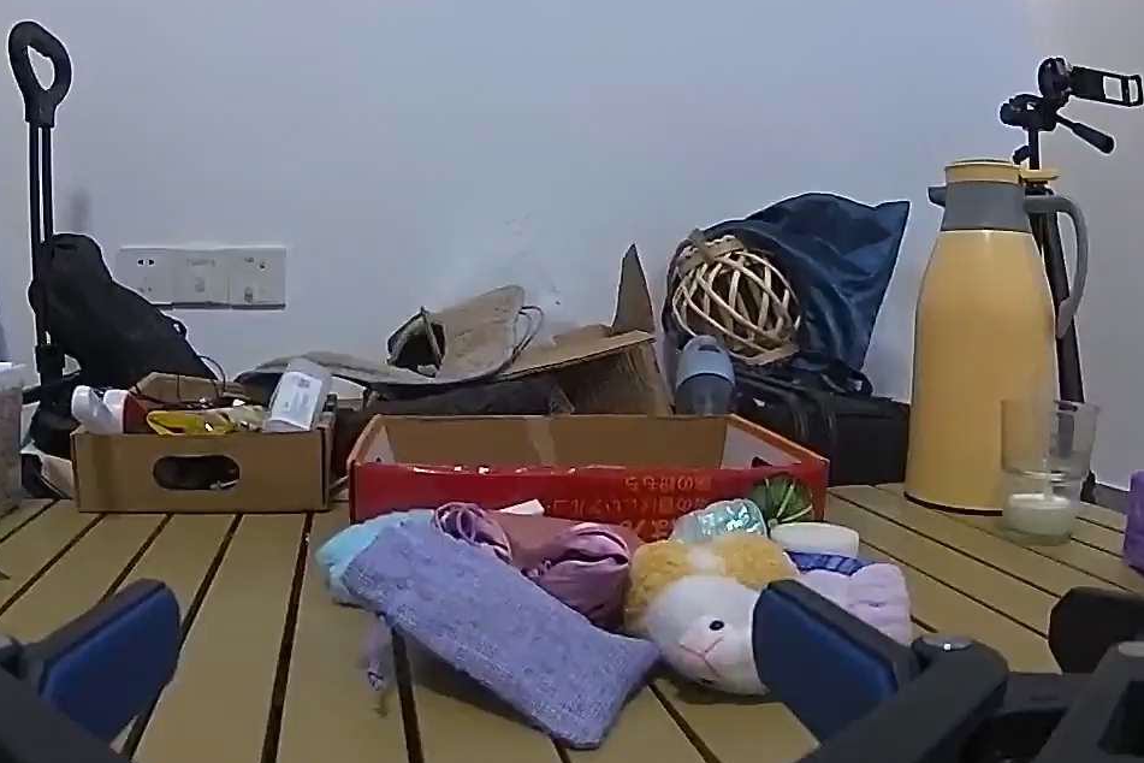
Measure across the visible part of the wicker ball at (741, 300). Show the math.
Physical size ≈ 20.2 cm
Edges: (672, 266), (796, 328)
Size in pixels = √((796 - 672)² + (328 - 266)²) = 139 px
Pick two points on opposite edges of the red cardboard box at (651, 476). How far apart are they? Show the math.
Physical size ≈ 32.4 cm
Edges: (350, 473), (825, 479)
Size in pixels = √((825 - 350)² + (479 - 473)²) = 475 px
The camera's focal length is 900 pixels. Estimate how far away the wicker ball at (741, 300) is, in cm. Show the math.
Depth = focal length · physical size / size in pixels = 900 · 20.2 / 139 = 130.8 cm
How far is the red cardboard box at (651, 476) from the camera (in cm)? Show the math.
Depth = focal length · physical size / size in pixels = 900 · 32.4 / 475 = 61.4 cm
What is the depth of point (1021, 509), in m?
0.595
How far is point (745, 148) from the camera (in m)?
1.371
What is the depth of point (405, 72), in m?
1.302
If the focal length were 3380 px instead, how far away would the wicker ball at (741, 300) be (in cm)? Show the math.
Depth = focal length · physical size / size in pixels = 3380 · 20.2 / 139 = 491.2 cm
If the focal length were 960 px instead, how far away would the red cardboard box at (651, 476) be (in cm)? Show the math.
Depth = focal length · physical size / size in pixels = 960 · 32.4 / 475 = 65.5 cm
